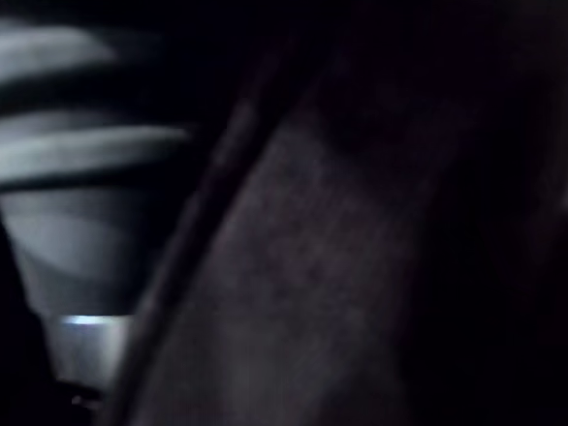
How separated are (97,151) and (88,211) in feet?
0.042

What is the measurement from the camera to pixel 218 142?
2.32 inches

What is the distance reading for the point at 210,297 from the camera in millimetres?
81

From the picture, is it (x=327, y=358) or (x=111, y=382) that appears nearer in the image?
(x=111, y=382)

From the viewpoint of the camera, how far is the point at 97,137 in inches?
2.39

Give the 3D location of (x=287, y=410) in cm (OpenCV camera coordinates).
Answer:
(0.1, 5.0, 7.2)

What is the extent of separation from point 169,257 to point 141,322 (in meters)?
0.015

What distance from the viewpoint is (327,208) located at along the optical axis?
9.4 cm

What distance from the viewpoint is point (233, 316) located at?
3.29 inches

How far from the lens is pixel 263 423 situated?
2.76 inches

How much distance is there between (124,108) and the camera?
0.188ft

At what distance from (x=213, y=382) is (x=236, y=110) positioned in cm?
6.8

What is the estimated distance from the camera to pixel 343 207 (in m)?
0.090

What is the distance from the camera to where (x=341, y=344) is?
0.079 m

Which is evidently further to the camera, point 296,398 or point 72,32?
point 296,398

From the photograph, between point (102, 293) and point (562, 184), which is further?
point (562, 184)

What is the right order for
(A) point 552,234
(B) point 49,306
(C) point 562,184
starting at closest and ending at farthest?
1. (A) point 552,234
2. (B) point 49,306
3. (C) point 562,184

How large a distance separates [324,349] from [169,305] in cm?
4.3

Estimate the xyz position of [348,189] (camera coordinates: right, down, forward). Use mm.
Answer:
(19, -7, 86)

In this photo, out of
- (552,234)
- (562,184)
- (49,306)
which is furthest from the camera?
(562,184)

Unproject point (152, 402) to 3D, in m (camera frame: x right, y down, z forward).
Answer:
(-0.033, 0.048, 0.072)

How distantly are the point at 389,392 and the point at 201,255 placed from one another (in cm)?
6.2

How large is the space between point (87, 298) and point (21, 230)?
0.020m
